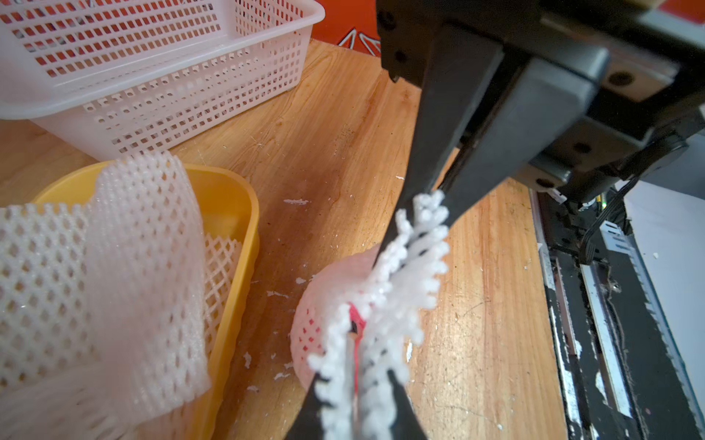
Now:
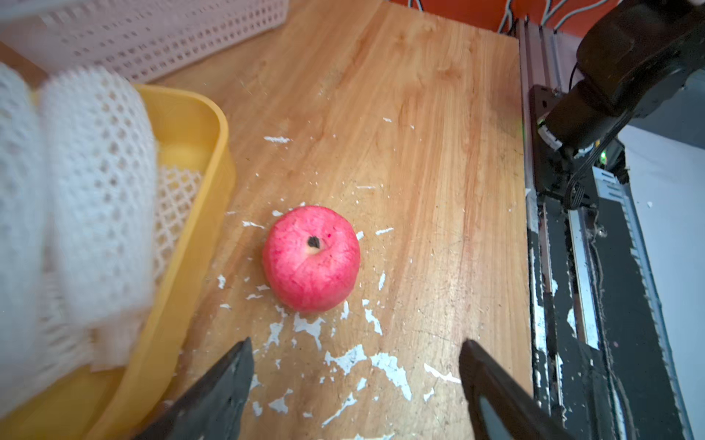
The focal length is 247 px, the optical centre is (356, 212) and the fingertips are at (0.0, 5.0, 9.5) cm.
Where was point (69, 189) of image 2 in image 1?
[131, 277]
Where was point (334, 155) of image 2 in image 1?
[352, 216]
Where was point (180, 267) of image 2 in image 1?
[223, 350]
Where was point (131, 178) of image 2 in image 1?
[184, 259]
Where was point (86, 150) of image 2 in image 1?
[145, 232]
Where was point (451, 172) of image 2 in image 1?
[465, 230]
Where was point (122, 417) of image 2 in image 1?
out of view
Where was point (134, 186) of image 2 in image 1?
[187, 267]
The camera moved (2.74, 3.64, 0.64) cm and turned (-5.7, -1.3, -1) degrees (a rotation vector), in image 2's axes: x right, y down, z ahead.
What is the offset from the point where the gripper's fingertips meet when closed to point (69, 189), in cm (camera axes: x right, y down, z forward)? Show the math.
Same point in image 1: (131, 277)
Lens distortion: small, but non-square pixels can throw off triangulation
Depth ≈ 12.4 cm
Right of the camera = (x − centre x) × depth / focal length = (69 − 356) × 12.4 / 247 = -14.4 cm
Down from the camera = (y − centre y) × depth / focal length = (189 − 212) × 12.4 / 247 = -1.2 cm
Offset = (right, down, depth) − fingertips = (-14.4, -1.2, 12.4) − (0.0, 5.0, 9.5) = (-14.4, -6.2, 2.9) cm
Would closing now pinch that exact spot? no
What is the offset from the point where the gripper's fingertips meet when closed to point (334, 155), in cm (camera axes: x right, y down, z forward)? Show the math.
Same point in image 1: (352, 216)
Lens distortion: small, but non-square pixels can throw off triangulation
Depth ≈ 28.2 cm
Right of the camera ≈ -2.5 cm
Down from the camera ≈ -6.1 cm
Offset = (right, down, depth) − fingertips = (-2.5, -6.1, 28.2) − (0.0, 5.0, 9.5) = (-2.5, -11.1, 18.7) cm
Would closing now pinch that exact spot? no
